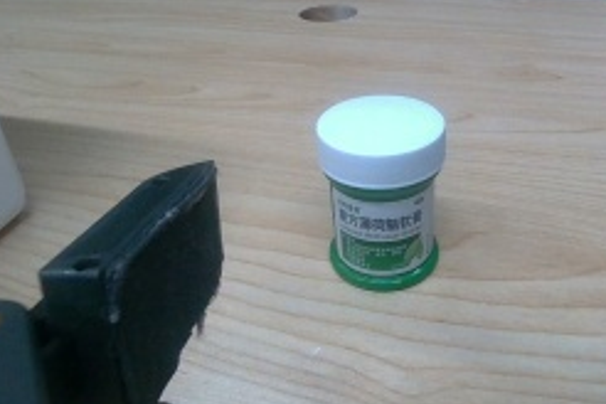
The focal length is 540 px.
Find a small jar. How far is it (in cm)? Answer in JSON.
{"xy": [380, 131], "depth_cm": 16.5}
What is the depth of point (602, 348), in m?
0.159
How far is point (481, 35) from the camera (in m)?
0.398
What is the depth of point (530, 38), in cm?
39.2
